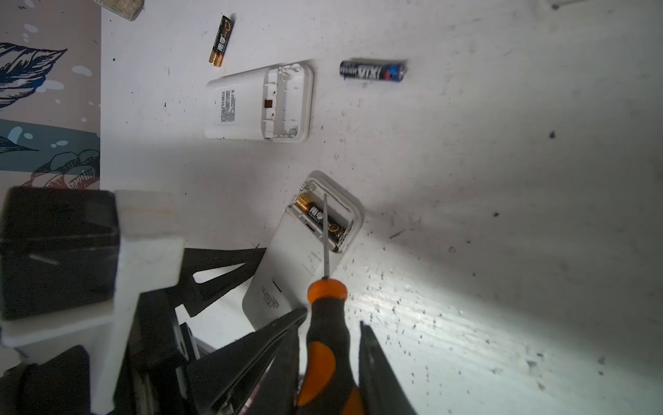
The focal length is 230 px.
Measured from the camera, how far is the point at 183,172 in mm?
288

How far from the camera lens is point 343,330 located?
89 millimetres

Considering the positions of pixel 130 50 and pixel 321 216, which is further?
pixel 130 50

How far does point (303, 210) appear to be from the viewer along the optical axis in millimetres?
173

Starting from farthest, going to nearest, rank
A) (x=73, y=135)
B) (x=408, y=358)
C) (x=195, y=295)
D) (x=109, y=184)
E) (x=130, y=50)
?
1. (x=73, y=135)
2. (x=109, y=184)
3. (x=130, y=50)
4. (x=195, y=295)
5. (x=408, y=358)

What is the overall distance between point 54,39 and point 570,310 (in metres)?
0.788

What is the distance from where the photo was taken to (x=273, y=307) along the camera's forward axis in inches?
7.33

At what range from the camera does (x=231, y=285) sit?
0.197 meters

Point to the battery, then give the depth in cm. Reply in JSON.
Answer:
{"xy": [321, 219], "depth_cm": 16.6}

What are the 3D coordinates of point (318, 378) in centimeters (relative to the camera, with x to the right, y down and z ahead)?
(-0.3, 4.7, 6.6)

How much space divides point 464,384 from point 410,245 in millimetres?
76

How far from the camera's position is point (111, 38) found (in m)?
0.411

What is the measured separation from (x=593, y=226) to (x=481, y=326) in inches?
2.63

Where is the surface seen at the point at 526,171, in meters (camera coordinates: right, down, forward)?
(0.095, -0.015, 0.112)

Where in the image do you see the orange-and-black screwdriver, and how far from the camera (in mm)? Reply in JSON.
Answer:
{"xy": [324, 323], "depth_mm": 91}

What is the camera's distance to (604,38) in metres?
0.098

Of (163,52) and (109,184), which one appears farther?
(109,184)

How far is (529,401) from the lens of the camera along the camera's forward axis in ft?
0.375

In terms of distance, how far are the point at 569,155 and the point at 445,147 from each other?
5.1cm
